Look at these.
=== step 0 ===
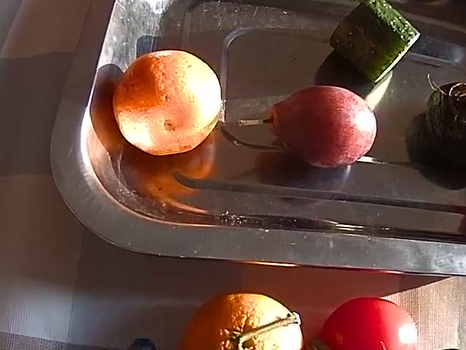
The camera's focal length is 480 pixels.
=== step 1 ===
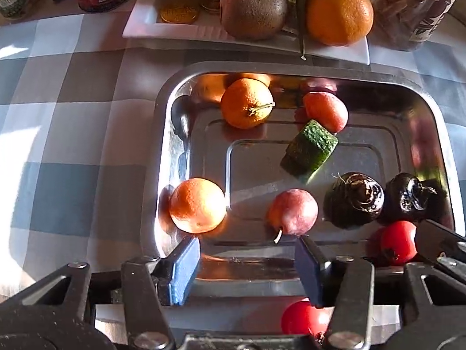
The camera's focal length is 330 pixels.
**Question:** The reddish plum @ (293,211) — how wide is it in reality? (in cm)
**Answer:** Approximately 3.5cm.

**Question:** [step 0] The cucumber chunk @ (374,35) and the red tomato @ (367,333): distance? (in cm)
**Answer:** Approximately 12.9cm.

